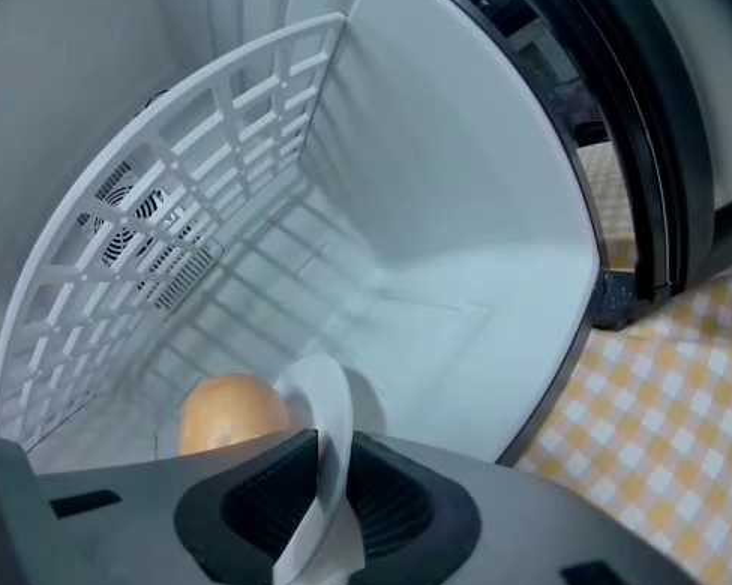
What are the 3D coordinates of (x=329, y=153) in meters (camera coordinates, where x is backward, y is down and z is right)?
(-0.182, -0.121, -0.028)

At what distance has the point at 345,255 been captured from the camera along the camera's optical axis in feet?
0.848

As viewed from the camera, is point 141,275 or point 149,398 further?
point 149,398

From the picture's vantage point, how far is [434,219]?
0.167 m

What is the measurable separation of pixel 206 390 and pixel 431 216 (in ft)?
0.612

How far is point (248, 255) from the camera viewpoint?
0.218 metres

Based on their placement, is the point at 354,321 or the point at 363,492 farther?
the point at 354,321

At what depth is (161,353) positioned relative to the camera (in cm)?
18.1

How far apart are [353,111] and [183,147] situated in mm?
105

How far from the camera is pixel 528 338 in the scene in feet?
0.318

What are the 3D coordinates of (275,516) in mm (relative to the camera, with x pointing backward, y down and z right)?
(-55, 82, -30)

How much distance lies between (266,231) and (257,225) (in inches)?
0.45

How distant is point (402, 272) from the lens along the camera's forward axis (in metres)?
0.242

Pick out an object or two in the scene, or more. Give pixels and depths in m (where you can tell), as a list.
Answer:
- white round plate (324, 393)
- white-walled fridge (447, 243): 0.176 m
- round golden-brown food (228, 413): 0.091 m

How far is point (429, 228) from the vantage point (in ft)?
0.585

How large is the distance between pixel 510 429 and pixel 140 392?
0.336 metres

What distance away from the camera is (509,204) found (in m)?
0.117

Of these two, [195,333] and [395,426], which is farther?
[195,333]
